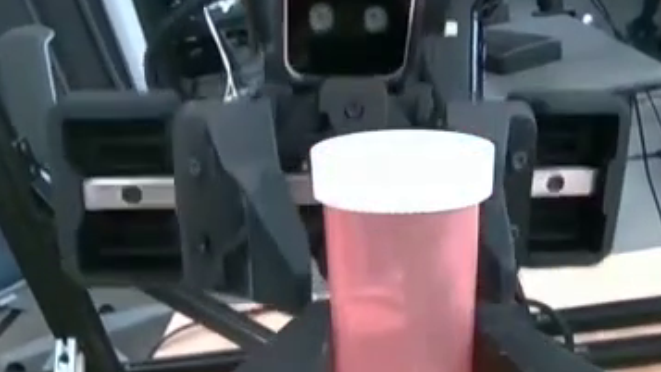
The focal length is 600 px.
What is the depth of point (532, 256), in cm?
19.4
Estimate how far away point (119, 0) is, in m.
3.080
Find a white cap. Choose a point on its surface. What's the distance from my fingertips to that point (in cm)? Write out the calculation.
Where the fingertips would meet: at (407, 323), depth ≈ 10.9 cm
White cap: at (393, 173), depth ≈ 8.4 cm
Ahead = object depth − fingertip depth = 8.4 − 10.9 = -2.5 cm
Right of the fingertips ≈ -0.4 cm
Down from the fingertips ≈ -2.5 cm
Distance = √(ahead² + right² + down²) = √((-2.5)² + (-0.4)² + (-2.5)²) = 3.6 cm
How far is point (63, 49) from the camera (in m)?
2.801
